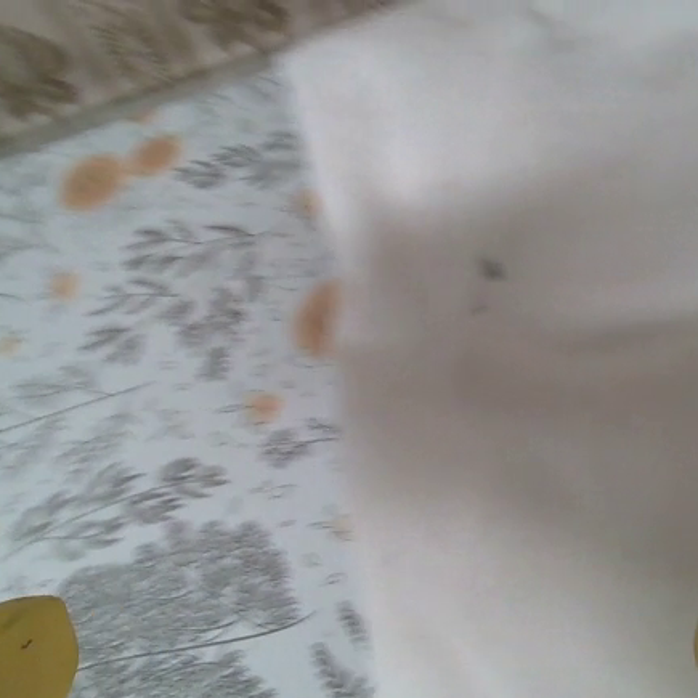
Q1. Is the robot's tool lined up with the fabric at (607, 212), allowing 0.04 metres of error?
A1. No

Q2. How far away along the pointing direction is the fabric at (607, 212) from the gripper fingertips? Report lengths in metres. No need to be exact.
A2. 0.12 metres from the fingertips.

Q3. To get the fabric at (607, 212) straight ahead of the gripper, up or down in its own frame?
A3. It's up.

